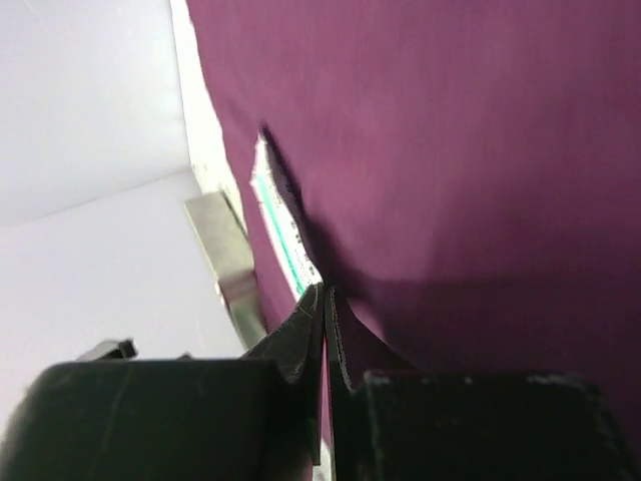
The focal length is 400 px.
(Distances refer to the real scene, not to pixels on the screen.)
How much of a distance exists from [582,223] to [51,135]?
488 millimetres

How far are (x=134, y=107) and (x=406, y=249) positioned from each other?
421 mm

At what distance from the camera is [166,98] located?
0.427m

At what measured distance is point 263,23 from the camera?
0.120 m

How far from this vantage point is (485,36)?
0.053 m

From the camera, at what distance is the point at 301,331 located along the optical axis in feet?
0.319

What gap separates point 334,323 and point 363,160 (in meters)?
0.042

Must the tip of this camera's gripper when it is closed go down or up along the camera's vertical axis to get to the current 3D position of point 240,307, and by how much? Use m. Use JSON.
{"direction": "down", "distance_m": 0.040}

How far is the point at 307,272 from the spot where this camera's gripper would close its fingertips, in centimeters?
1.1

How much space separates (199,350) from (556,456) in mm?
857

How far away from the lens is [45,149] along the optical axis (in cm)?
43.0

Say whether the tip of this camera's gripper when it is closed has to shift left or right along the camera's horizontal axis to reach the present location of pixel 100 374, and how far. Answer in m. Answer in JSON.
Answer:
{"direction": "left", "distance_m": 0.018}

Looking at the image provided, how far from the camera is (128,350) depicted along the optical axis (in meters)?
0.435

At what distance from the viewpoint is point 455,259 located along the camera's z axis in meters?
0.077

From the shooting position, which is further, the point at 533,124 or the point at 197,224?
the point at 197,224

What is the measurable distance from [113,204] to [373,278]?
785 mm

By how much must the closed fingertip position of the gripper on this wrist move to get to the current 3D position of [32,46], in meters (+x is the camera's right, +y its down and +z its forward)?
(-0.198, -0.153, 0.114)

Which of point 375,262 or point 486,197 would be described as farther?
point 375,262

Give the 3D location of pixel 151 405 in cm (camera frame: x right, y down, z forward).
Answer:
(-1.4, 1.3, 3.2)

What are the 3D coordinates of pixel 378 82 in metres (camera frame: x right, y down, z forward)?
(0.010, -0.033, 0.079)

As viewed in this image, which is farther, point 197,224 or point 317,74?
point 197,224

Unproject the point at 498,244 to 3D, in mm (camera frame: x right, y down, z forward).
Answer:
(28, 0, 65)

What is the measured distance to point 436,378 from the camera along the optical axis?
1.30 inches

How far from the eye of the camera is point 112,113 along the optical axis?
409mm

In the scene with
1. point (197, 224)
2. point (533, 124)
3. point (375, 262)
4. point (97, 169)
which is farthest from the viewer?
point (97, 169)

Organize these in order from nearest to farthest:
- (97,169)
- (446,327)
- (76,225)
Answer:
(446,327) → (97,169) → (76,225)

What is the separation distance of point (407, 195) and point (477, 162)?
2.4 centimetres
